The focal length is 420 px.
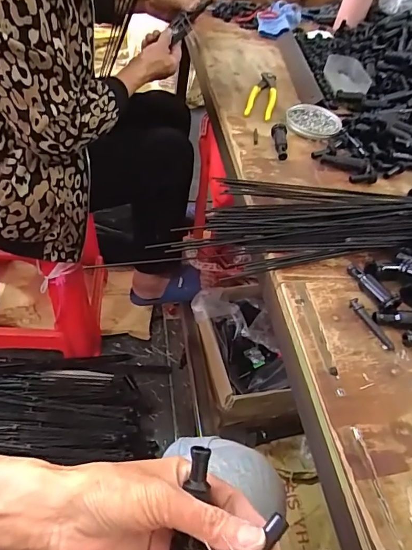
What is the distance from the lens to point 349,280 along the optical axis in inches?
19.08

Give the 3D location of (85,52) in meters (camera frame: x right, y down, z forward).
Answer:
(-0.197, -0.361, 0.677)

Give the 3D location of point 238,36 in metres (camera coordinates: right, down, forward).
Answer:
(0.070, -0.517, 0.924)

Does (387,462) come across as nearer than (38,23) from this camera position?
Yes

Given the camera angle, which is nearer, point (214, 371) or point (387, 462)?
point (387, 462)

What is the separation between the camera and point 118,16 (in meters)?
0.862

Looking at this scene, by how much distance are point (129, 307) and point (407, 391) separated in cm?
97.5

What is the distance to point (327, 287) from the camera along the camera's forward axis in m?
0.471

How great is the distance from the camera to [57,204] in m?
0.751

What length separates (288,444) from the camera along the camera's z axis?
3.517ft

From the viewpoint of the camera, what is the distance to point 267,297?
1.132 metres

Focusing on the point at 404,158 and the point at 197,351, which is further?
the point at 197,351

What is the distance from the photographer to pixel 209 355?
3.359 ft

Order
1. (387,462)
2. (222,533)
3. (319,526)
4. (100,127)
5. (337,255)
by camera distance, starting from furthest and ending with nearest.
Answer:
(319,526), (100,127), (337,255), (387,462), (222,533)

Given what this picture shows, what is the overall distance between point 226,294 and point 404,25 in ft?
2.300

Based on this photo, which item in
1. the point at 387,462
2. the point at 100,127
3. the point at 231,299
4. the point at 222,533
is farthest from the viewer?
the point at 231,299

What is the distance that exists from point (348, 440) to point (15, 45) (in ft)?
1.978

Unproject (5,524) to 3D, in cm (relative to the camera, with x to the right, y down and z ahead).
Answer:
(-12.2, 15.1, 24.5)

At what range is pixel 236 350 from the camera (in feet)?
3.368

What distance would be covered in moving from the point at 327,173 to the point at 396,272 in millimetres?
206

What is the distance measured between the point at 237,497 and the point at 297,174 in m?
0.465

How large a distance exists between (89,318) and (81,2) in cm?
75.1

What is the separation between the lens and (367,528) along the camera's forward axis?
314 millimetres
